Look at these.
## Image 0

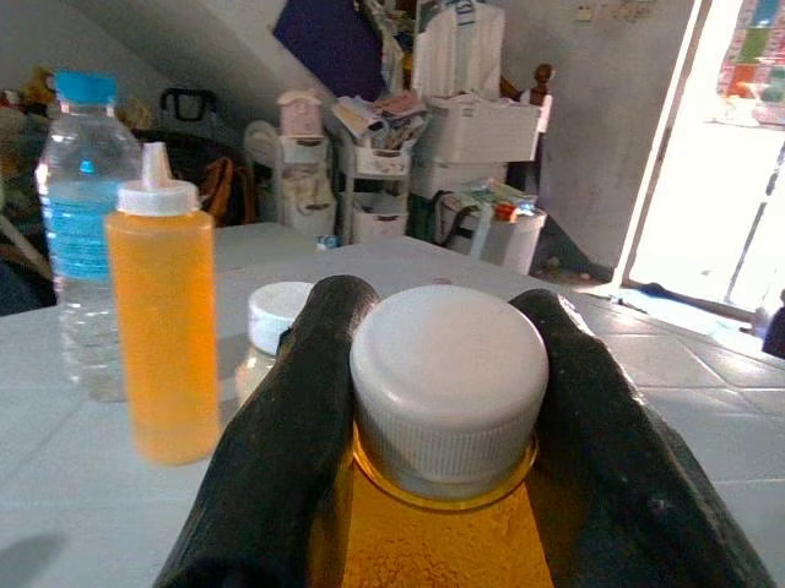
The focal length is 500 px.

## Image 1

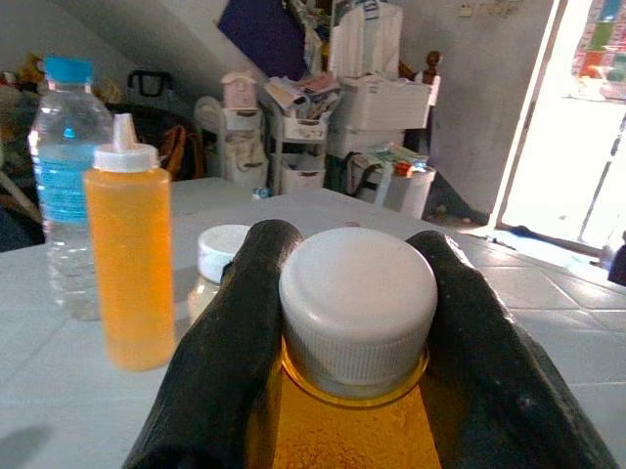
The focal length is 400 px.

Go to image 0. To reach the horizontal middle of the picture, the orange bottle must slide right.
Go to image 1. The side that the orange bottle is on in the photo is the left.
